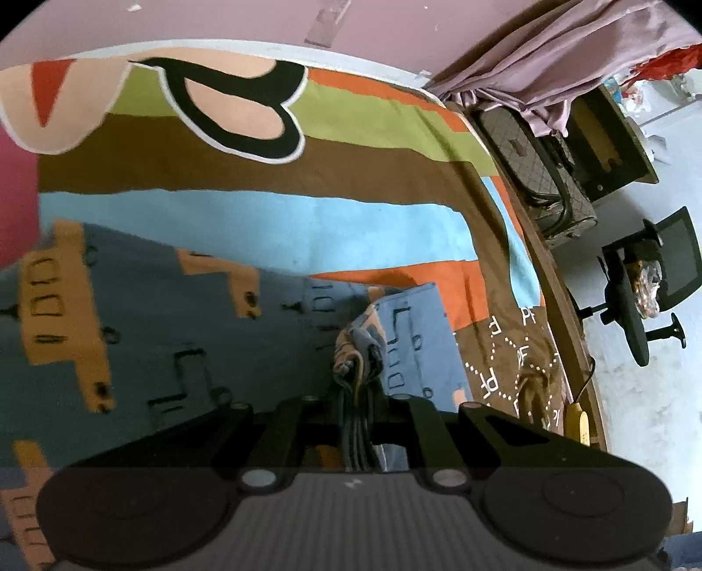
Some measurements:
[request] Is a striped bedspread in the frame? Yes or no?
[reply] Yes.
